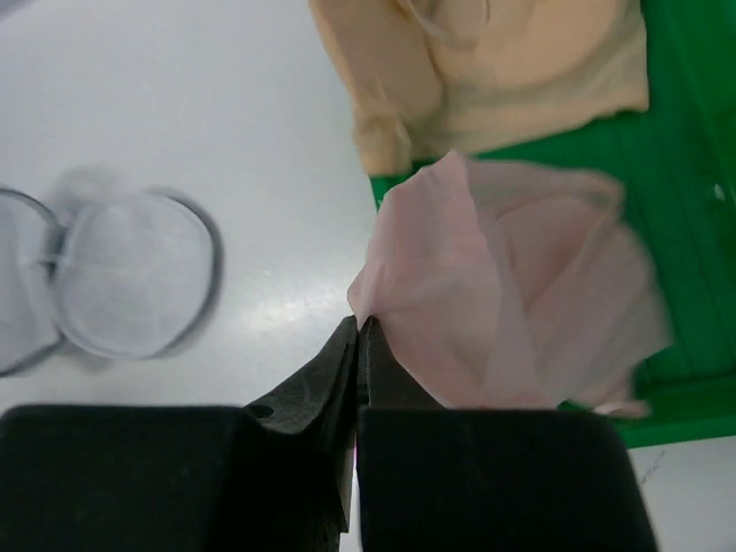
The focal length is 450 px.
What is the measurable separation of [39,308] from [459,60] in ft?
1.45

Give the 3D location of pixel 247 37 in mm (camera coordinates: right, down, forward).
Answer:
(-128, -234, 444)

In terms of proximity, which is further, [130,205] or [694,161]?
[130,205]

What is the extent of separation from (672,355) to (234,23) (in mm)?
485

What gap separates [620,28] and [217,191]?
0.36 meters

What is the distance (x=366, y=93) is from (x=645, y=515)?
11.41 inches

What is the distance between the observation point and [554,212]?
270mm

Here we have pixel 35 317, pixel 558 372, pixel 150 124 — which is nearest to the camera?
pixel 558 372

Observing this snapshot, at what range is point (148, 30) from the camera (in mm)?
486

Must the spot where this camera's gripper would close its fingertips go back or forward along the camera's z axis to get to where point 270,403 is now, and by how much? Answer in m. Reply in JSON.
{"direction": "back", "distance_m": 0.069}

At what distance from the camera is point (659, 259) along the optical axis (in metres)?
0.31

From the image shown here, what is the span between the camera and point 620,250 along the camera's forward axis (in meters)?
0.29

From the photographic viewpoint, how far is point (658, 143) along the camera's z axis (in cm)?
31.9

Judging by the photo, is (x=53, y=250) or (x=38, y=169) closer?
(x=53, y=250)

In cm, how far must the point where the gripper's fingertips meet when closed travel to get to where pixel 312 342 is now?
25.5

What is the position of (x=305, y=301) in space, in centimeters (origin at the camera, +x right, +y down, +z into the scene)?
(-6.4, 2.5, 40.1)

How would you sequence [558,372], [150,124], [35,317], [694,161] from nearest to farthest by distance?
[558,372] → [694,161] → [35,317] → [150,124]

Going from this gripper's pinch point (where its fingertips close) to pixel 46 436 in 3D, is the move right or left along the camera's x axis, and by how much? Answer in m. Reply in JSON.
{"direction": "left", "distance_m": 0.019}

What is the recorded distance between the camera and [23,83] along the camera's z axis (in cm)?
54.4

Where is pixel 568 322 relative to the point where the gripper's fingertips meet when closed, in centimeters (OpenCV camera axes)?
(12.1, 1.1, 12.3)

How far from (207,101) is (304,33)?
119mm

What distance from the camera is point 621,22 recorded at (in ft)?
1.03

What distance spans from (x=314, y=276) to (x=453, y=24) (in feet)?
0.76

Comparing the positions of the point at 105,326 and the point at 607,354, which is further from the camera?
the point at 105,326

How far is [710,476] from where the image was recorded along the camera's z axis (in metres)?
0.30

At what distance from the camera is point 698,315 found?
0.997ft

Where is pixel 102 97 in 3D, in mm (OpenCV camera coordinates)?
(-307, -198, 500)
